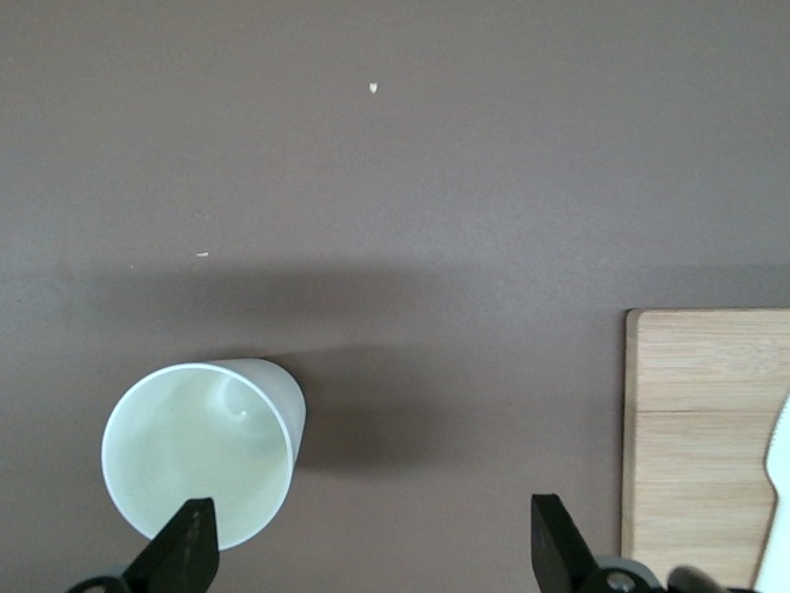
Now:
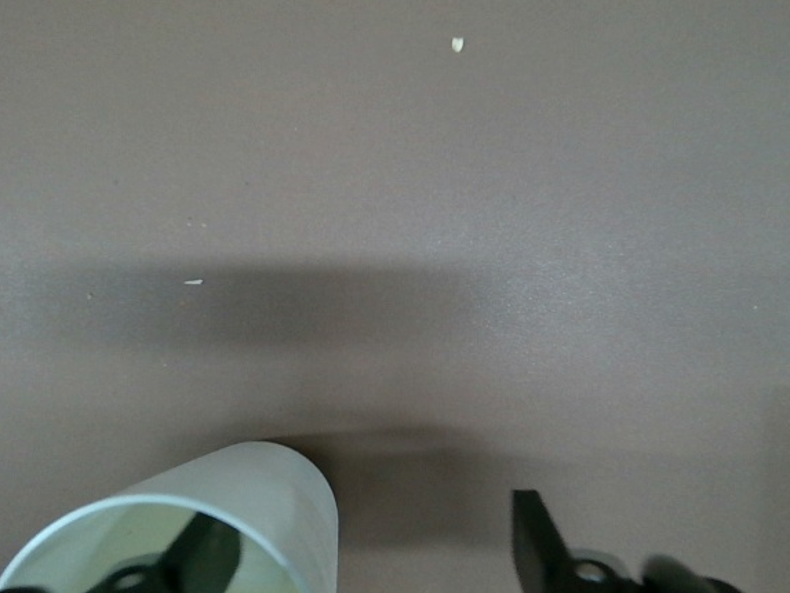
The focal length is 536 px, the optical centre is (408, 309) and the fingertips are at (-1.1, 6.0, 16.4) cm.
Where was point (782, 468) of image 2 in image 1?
[599, 364]
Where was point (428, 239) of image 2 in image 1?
[359, 227]
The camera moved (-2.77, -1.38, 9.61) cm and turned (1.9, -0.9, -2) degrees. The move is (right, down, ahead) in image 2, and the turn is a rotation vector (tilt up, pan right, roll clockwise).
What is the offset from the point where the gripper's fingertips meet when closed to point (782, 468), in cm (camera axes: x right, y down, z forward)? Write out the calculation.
Match in image 1: (599, 364)
Lens distortion: small
Corrected for the turn = (599, 364) rotated by (-1.9, 0.9, 2) degrees = (607, 389)
Disparity in x = 607 − 782 = -175 px
Pixels from centre = 607 − 408 = 199 px
Depth = (focal length × move right − pixels from centre × move ahead) / disparity = (536 × (-2.77) − 199 × 9.61) / (-175) = (-1484.72 − 1912.39) / (-175) = -3397.11 / (-175) = 19.4 cm
Right of the camera ≈ 13.7 cm
Down from the camera ≈ 5.8 cm
From the fingertips = (right, down, depth) − fingertips = (13.7, 5.8, 19.4) − (-1.1, 6.0, 16.4) = (14.8, -0.2, 3.0) cm
If I closed now, would that point be between the fingertips? no
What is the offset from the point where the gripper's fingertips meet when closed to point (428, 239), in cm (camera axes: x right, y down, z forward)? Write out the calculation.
Match in image 1: (359, 227)
Lens distortion: small
Corrected for the turn = (359, 227) rotated by (-1.9, 0.9, 2) degrees = (370, 244)
Disparity in x = 370 − 428 = -58 px
Pixels from centre = 370 − 408 = -38 px
Depth = (focal length × move right − pixels from centre × move ahead) / disparity = (536 × (-2.77) − (-38) × 9.61) / (-58) = (-1484.72 − (-365.18)) / (-58) = -1119.54 / (-58) = 19.3 cm
Right of the camera = (x − centre x) × depth / focal length = (428 − 408) × 19.3 / 536 = 0.7 cm
Down from the camera = (y − centre y) × depth / focal length = (239 − 309) × 19.3 / 536 = -2.5 cm
From the fingertips = (right, down, depth) − fingertips = (0.7, -2.5, 19.3) − (-1.1, 6.0, 16.4) = (1.8, -8.5, 2.9) cm
If I closed now, would that point be between the fingertips? no
